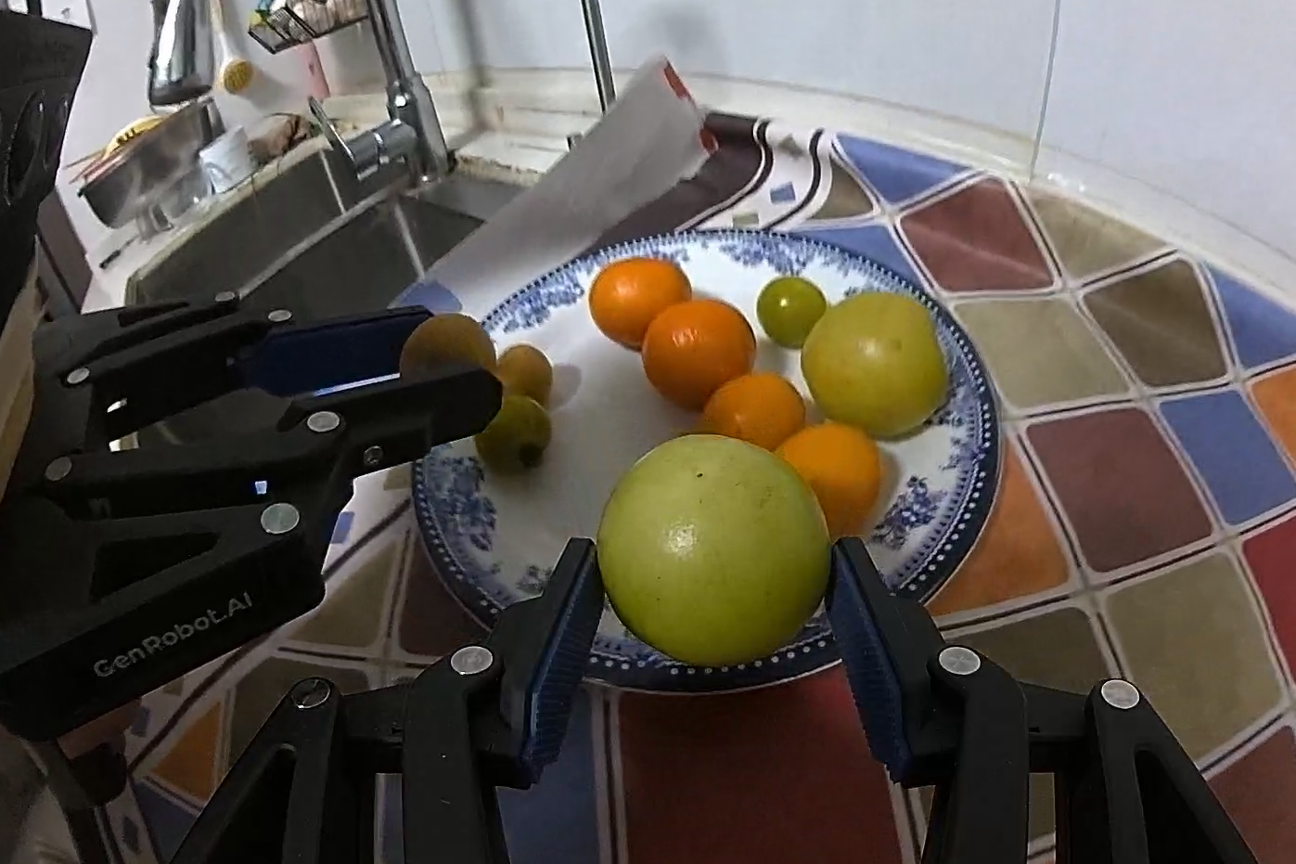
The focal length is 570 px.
[request] If this scene were split into depth-ordered layers for compositing, would the layer for the faucet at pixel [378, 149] sit above the layer for the large orange at pixel [698, 346]?
[reply] No
[request] If the left and right halves of the photo were swapped, would the faucet end up in the left half?
[reply] No
[request] Exchanging the faucet with the large green fruit at pixel [713, 543], does the large green fruit at pixel [713, 543] travel toward the image's left or right side?
[reply] Left
[request] Is the claim 'the large green fruit at pixel [713, 543] is nearer the camera than the large orange at pixel [698, 346]' true?
[reply] Yes
[request] If someone viewed this photo upside down, would the large green fruit at pixel [713, 543] look lower than the faucet to them?
[reply] No
